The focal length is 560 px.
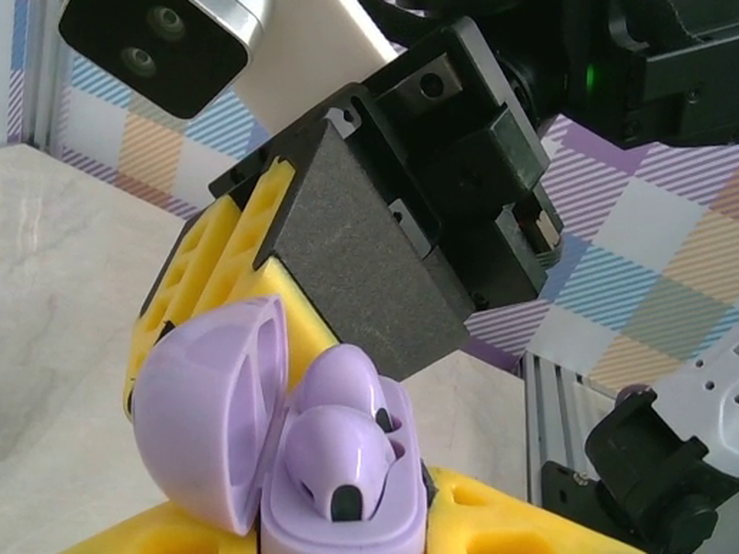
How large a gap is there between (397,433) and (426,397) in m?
0.507

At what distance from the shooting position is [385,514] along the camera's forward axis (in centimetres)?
6.2

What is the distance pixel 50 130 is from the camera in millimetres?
765

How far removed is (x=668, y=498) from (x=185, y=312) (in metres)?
0.371

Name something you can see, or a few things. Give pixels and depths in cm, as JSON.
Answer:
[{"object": "pale lavender charging case", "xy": [341, 548], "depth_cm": 5.8}]

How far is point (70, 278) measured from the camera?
518 millimetres

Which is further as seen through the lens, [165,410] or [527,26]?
[527,26]

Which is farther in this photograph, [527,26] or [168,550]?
[527,26]

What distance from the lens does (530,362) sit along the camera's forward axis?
72.4 cm

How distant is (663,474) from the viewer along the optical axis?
1.219ft

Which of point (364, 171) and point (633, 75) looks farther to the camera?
point (633, 75)

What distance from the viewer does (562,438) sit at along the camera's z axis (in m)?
0.600

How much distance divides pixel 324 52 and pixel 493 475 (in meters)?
0.445

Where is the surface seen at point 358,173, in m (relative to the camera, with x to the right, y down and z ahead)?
(-0.002, -0.022, 0.120)

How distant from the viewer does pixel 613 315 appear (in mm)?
704

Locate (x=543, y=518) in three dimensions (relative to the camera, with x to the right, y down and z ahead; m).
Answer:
(0.021, 0.030, 0.069)

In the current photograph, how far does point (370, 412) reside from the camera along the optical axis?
3.15 inches

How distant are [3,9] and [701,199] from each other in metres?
0.834
